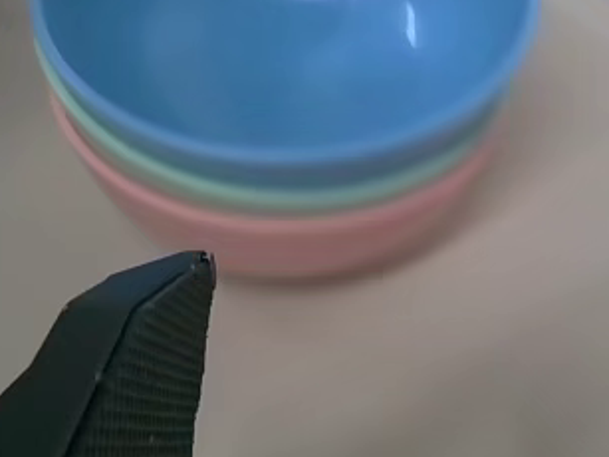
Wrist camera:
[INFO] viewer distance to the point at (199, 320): 9.9 cm.
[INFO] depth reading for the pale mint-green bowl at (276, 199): 19.4 cm.
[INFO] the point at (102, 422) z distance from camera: 6.7 cm.
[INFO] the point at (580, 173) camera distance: 28.1 cm.
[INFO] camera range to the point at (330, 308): 24.2 cm.
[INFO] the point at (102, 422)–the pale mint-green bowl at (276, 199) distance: 13.0 cm.
